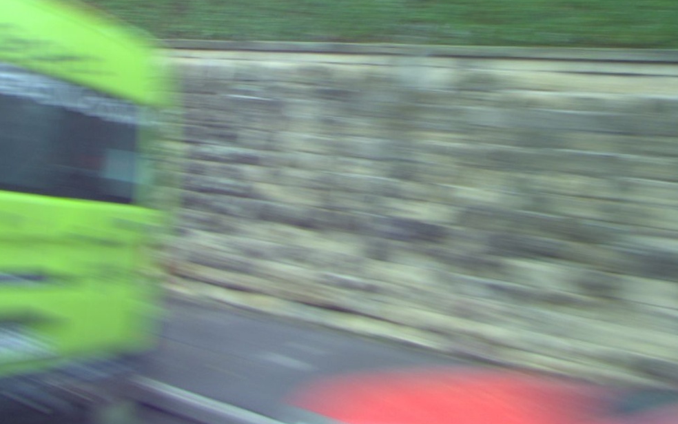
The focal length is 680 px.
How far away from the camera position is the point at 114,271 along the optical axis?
4116 mm

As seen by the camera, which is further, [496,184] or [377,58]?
[377,58]

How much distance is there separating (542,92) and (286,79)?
282 centimetres

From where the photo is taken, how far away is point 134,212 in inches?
168

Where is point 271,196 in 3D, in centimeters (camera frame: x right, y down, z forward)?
(-79, -17, 785)

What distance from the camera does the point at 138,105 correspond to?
422 centimetres

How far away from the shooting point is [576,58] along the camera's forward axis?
6763 mm

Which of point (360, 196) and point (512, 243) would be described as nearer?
point (512, 243)

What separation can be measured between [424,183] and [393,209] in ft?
1.32

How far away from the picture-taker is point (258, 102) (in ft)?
26.5

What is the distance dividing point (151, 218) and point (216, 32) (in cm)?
488

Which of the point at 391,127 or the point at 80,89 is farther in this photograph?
the point at 391,127

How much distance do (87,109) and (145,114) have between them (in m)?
0.62

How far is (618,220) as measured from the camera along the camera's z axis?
6.44m

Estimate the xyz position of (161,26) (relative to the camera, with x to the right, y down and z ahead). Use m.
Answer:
(-2.46, -2.47, 9.14)

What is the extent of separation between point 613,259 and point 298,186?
3234 millimetres

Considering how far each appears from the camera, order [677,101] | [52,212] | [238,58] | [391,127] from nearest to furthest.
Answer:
1. [52,212]
2. [677,101]
3. [391,127]
4. [238,58]

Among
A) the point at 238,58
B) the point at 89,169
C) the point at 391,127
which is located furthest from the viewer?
the point at 238,58

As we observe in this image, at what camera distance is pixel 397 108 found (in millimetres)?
7358

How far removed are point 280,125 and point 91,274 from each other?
14.0 ft

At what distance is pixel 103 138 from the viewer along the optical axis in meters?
4.00

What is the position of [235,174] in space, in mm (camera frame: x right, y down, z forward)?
(-1233, -425, 8019)

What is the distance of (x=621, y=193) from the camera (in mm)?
6447
